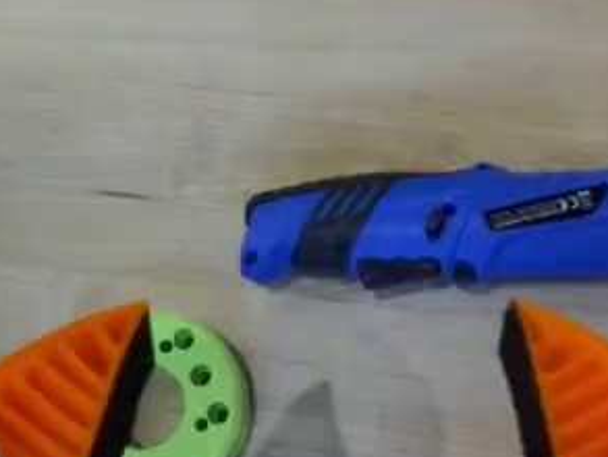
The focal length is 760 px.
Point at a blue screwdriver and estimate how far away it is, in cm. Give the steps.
Location: (478, 225)
Edges: (508, 172), (512, 280)
Apparent size = √((512 − 508)² + (280 − 172)²) = 108 px
Actual size ≈ 4.6 cm
Depth = focal length × actual size ÷ apparent size = 760 × 4.6 ÷ 108 = 32.4 cm
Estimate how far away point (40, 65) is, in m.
0.435
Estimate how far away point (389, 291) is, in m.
0.359
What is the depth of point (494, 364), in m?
0.339
